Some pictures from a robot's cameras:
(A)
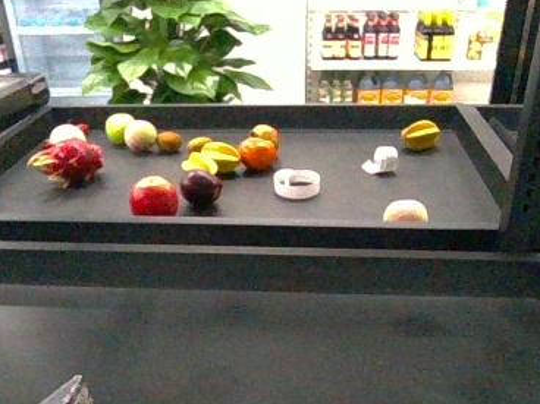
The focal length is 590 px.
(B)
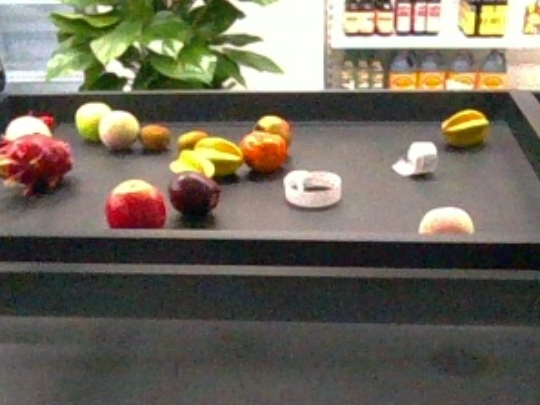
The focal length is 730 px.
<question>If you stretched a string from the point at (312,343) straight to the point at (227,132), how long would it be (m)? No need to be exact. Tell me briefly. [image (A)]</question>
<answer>Straight line: 0.93m.</answer>
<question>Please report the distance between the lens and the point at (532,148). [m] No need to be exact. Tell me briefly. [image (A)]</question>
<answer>Looks like 0.84m.</answer>
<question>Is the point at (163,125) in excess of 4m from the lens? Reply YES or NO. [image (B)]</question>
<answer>NO</answer>
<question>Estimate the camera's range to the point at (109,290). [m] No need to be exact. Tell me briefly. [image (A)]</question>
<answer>Roughly 0.92m.</answer>
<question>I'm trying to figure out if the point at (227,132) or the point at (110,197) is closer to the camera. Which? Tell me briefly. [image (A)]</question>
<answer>The point at (110,197), it seems.</answer>
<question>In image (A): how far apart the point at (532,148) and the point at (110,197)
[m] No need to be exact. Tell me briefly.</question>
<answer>Straight line: 0.82m.</answer>
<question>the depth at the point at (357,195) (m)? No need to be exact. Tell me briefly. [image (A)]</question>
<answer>Around 1.23m.</answer>
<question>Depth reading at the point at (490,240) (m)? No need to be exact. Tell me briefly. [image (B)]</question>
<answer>Approximately 0.95m.</answer>
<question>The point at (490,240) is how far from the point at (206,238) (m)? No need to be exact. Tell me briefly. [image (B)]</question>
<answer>Close to 0.38m.</answer>
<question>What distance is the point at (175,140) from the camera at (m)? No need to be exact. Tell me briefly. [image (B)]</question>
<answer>About 1.55m from the camera.</answer>
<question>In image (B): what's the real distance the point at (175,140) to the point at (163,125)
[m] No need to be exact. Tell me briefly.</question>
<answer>0.11m or so.</answer>
